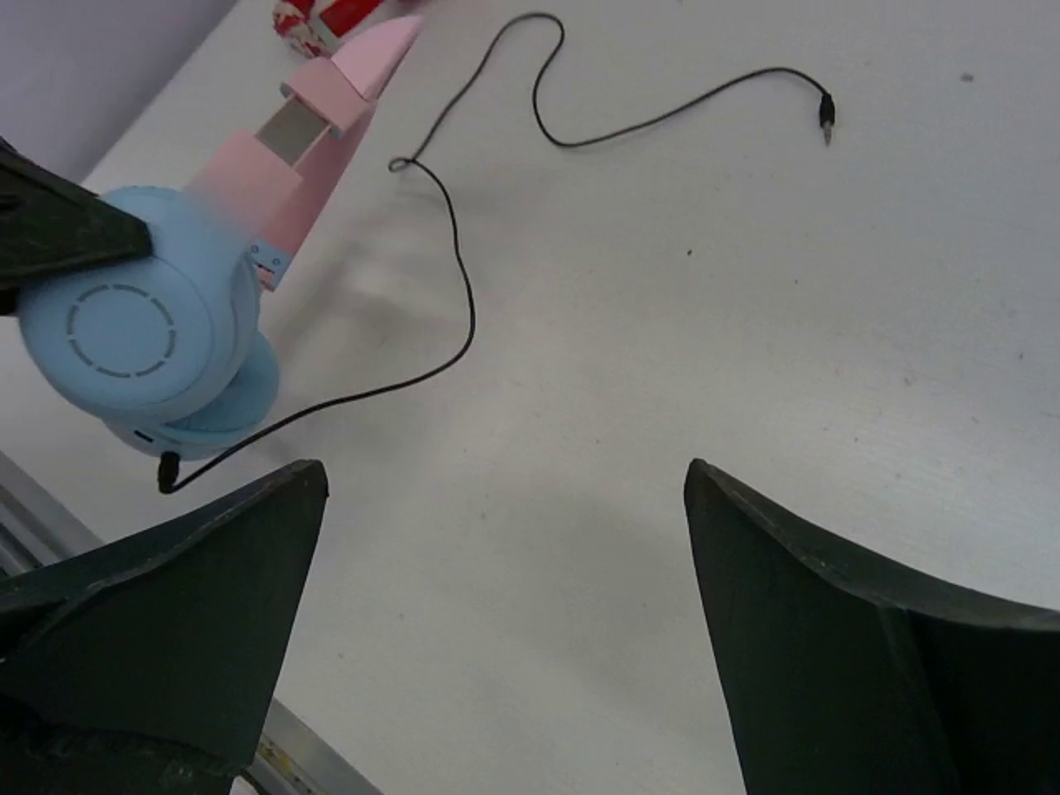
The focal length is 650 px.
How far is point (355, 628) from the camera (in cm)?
34.0
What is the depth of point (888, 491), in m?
0.286
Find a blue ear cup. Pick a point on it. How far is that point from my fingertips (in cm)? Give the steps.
Where the fingertips would meet: at (503, 479), depth ≈ 14.9 cm
Blue ear cup: at (141, 340), depth ≈ 22.7 cm
Forward = object depth - fingertip depth = 22.7 - 14.9 = 7.8 cm
Right of the fingertips ≈ -13.1 cm
Down from the fingertips ≈ -4.0 cm
Distance = sqrt(forward^2 + right^2 + down^2) = sqrt(7.8^2 + (-13.1)^2 + (-4.0)^2) = 15.8 cm
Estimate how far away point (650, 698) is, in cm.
28.1
